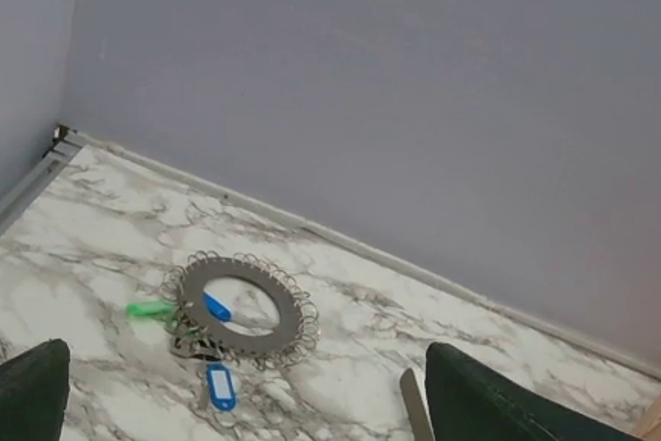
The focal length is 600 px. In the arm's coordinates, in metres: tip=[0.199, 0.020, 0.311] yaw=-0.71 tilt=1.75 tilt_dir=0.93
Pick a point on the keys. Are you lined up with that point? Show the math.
Keys: pixel (190, 342)
Where the gripper would land if lowered straight down: below the image
Error right in the image ≈ 0.037 m
Error up in the image ≈ 0.296 m
Image right, in the arm's axes = (cos(yaw), sin(yaw)) = (cos(-0.71), sin(-0.71)) = (0.758, -0.652)
Image up, in the arm's axes = (-sin(yaw), cos(yaw)) = (0.652, 0.758)
Move = error right × image right + error up × image up = 0.037 × (0.758, -0.652) + 0.296 × (0.652, 0.758) = (0.221, 0.200) m
Target = tip + move = (0.199, 0.020) + (0.221, 0.200) = (0.420, 0.220) m
Distance to move = √(0.221² + 0.200²) = 0.298 m
Lined up (within 0.02 m)? 0.298 ≥ 0.02, so no
